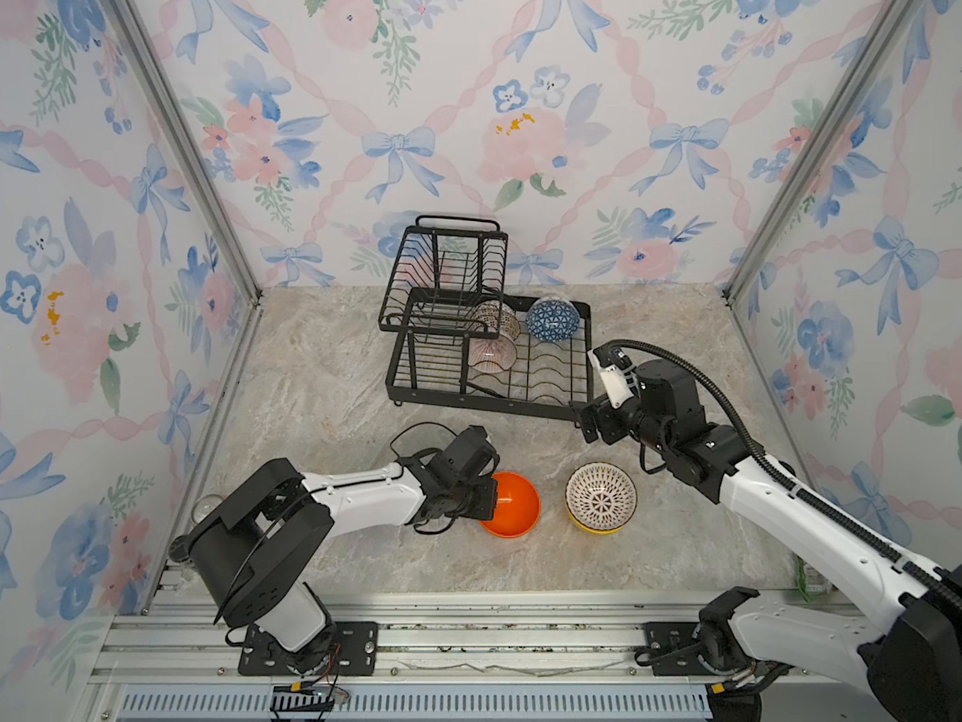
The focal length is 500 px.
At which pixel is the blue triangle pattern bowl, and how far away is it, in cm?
(550, 319), 113.3 cm
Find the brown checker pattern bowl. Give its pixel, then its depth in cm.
(509, 323), 111.2 cm
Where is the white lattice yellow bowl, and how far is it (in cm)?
(600, 497), 86.8 cm
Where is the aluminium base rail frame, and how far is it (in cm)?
(582, 659), 75.0 cm
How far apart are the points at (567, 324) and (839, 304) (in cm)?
50.3
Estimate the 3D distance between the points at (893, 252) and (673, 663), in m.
0.73
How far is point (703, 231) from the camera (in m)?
1.14
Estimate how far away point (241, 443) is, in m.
0.97
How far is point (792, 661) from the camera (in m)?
0.57
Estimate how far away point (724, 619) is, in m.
0.65
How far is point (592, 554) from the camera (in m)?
0.84
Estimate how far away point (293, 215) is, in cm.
110.0
